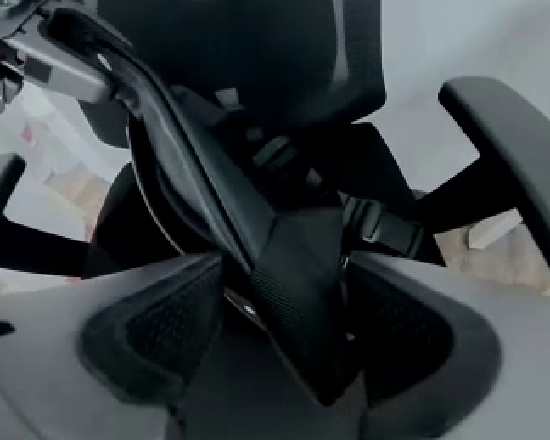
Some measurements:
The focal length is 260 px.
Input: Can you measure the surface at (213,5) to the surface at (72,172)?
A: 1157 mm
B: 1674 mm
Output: A
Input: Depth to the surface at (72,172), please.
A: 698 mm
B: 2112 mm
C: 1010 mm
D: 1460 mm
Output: C
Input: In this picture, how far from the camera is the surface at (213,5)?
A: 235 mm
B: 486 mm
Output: A
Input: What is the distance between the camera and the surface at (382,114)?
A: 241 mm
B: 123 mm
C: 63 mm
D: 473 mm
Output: D
